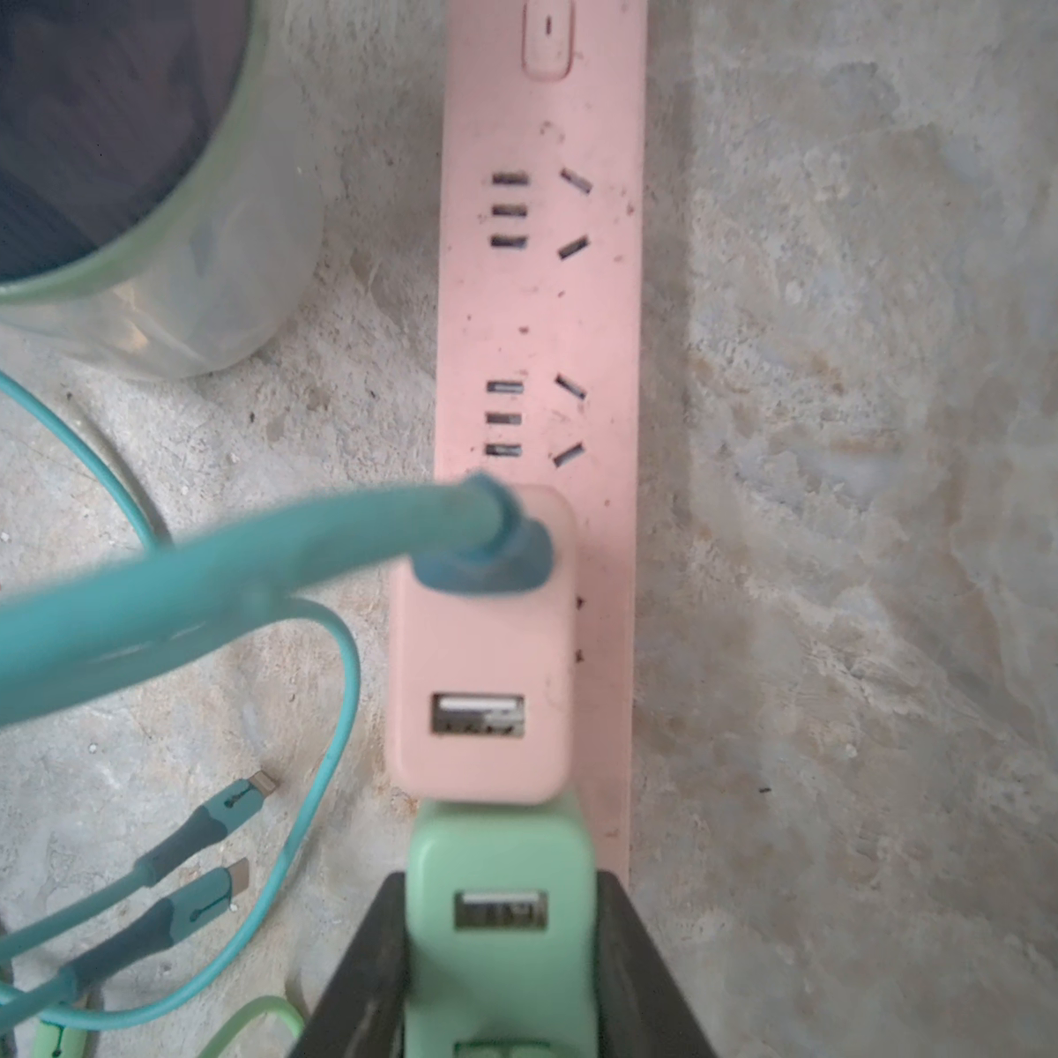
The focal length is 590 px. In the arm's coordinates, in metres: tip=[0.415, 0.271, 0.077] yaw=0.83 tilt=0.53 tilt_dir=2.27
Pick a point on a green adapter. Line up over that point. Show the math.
Green adapter: at (502, 868)
Going straight down, the gripper lands at: (500, 900)
Error right in the image: about -0.001 m
Error up in the image: about 0.011 m
Image right, in the arm's axes = (cos(yaw), sin(yaw)) = (cos(0.83), sin(0.83)) = (0.675, 0.738)
Image up, in the arm's axes = (-sin(yaw), cos(yaw)) = (-0.738, 0.675)
Move = error right * image right + error up * image up = -0.001 * (0.675, 0.738) + 0.011 * (-0.738, 0.675) = (-0.009, 0.007) m
Goal = tip + move = (0.415, 0.271) + (-0.009, 0.007) = (0.406, 0.278) m
Distance to move = sqrt((-0.009)^2 + 0.007^2) = 0.011 m
Already lined up (within 0.02 m)? 0.011 < 0.02, so yes
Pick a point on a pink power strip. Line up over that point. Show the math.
Pink power strip: at (537, 372)
Going straight down, the gripper lands at: (500, 900)
Error right in the image: about 0.010 m
Error up in the image: about 0.092 m
Image right, in the arm's axes = (cos(yaw), sin(yaw)) = (cos(0.83), sin(0.83)) = (0.675, 0.738)
Image up, in the arm's axes = (-sin(yaw), cos(yaw)) = (-0.738, 0.675)
Move = error right * image right + error up * image up = 0.010 * (0.675, 0.738) + 0.092 * (-0.738, 0.675) = (-0.061, 0.069) m
Goal = tip + move = (0.415, 0.271) + (-0.061, 0.069) = (0.354, 0.340) m
Distance to move = sqrt((-0.061)^2 + 0.069^2) = 0.092 m
Already lined up (within 0.02 m)? 0.092 >= 0.02, so no
